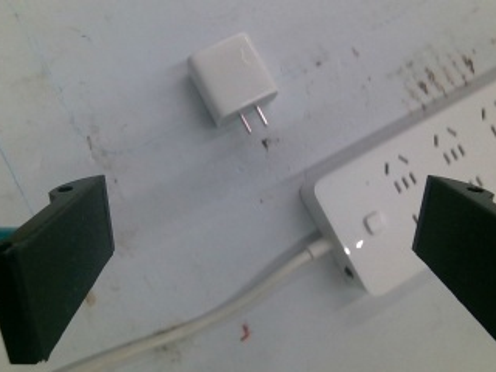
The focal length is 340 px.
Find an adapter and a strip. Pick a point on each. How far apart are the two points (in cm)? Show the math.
Adapter: pixel (231, 79), depth ~ 22.4 cm
Strip: pixel (447, 169), depth ~ 23.0 cm
Offset across the image ~ 16.0 cm
Depth offset = 23.0 - 22.4 = 0.6 cm
Total distance = sqrt(offset across the image**2 + depth offset**2) = sqrt(16.0**2 + 0.6**2) = 16.0 cm
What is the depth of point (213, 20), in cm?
25.5
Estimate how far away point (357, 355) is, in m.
0.240
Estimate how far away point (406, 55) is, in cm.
26.6
